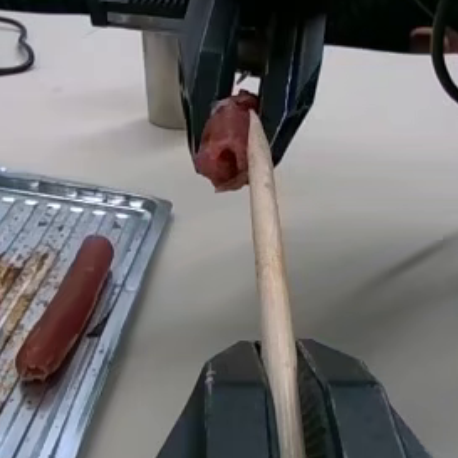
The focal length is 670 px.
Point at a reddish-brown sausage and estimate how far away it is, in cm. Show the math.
Pixel: (222, 151)
Edges: (218, 190), (231, 95)
Span in the image = sqrt((231 - 218)**2 + (190 - 95)**2) = 96 px
True span ~ 2.3 cm
Depth = focal length * true span / span in the image = 670 * 2.3 / 96 = 16.1 cm
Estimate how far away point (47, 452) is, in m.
0.21
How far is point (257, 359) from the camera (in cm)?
8.4
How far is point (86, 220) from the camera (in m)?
0.35
